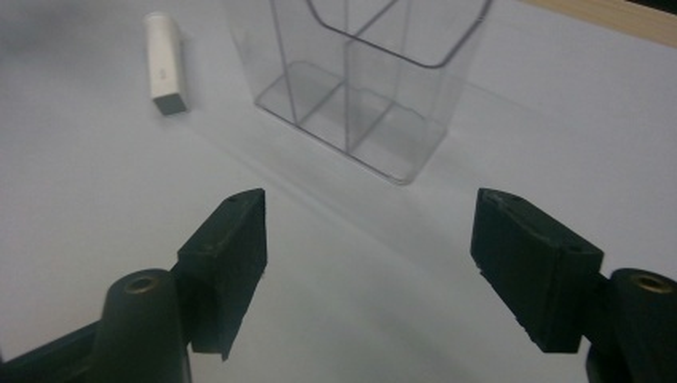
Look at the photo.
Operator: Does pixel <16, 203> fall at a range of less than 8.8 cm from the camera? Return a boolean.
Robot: false
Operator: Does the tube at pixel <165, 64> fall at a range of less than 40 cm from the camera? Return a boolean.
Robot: true
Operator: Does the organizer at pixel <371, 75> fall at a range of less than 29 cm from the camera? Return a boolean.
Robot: true
